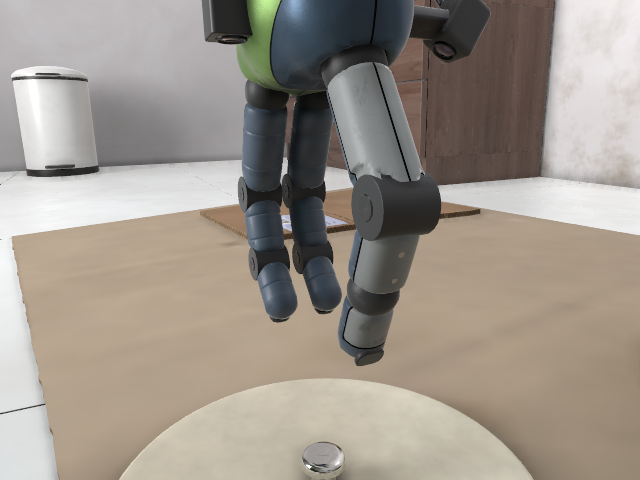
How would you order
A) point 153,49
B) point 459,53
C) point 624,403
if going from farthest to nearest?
point 153,49 > point 624,403 > point 459,53

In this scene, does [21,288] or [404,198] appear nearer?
[404,198]

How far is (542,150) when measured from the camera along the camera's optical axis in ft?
4.95

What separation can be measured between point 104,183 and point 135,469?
1477mm

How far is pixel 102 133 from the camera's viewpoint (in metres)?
2.13

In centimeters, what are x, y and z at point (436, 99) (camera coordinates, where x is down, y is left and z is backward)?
(-37.3, -31.0, -131.2)

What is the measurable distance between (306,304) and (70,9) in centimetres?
204.4

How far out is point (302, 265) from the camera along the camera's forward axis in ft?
0.79

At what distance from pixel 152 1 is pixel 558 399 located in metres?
2.27

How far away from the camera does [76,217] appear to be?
1.01 meters

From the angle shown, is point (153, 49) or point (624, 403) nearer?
point (624, 403)

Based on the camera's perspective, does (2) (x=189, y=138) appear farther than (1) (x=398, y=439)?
Yes

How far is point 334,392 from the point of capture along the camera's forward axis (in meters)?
0.31

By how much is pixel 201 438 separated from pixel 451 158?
1233 millimetres

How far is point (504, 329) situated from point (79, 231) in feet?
2.38

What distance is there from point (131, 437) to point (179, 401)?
1.66 inches

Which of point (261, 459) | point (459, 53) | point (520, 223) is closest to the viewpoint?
point (459, 53)

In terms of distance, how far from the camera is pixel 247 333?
436mm

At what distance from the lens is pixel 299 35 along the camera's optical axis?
6.09 inches

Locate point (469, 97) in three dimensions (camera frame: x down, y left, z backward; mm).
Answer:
(-391, -410, -1353)

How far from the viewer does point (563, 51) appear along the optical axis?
1402 millimetres

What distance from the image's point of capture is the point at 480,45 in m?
1.33

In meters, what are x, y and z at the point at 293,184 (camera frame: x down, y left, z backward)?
(-0.027, 0.013, -0.240)
